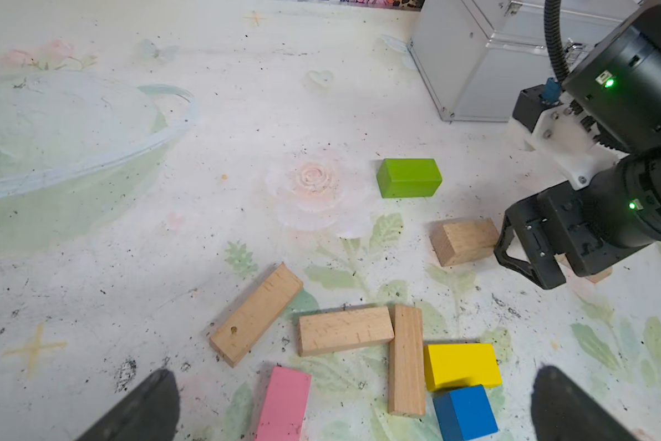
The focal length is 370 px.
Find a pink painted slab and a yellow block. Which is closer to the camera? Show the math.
Pink painted slab: pixel (280, 425), depth ≈ 24.5 cm
Yellow block: pixel (463, 364), depth ≈ 30.1 cm
Compare the depths: 24.5 < 30.1
Closer: pink painted slab
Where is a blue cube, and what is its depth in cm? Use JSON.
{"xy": [463, 414], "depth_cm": 26.6}
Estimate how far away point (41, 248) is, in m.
0.28
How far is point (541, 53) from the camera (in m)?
0.45
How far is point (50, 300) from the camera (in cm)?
26.4
